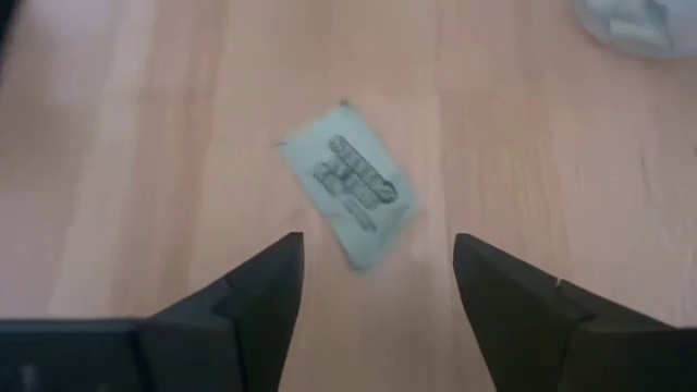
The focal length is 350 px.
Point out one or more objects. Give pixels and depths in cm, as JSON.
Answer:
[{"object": "packet", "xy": [351, 184], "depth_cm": 13.6}]

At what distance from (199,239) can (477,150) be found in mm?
115

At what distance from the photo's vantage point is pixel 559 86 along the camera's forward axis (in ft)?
0.51

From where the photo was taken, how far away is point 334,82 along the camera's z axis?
0.501 ft

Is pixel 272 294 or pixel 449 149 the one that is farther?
pixel 449 149

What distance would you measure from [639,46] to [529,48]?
0.145ft

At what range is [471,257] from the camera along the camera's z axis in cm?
9.6

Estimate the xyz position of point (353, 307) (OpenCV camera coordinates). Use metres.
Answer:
(0.002, 0.040, 0.126)

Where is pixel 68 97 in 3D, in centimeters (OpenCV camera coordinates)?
(-11.8, -4.2, 14.8)

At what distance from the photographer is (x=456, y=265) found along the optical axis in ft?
0.35

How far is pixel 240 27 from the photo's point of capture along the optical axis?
16.0cm

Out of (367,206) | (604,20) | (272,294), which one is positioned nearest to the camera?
(272,294)

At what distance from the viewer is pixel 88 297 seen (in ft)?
0.41

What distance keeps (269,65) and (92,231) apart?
96 mm

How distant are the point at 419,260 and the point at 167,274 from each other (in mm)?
93

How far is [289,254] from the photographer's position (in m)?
0.09

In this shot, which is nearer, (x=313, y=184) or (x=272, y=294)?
(x=272, y=294)

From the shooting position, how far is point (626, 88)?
15.5cm
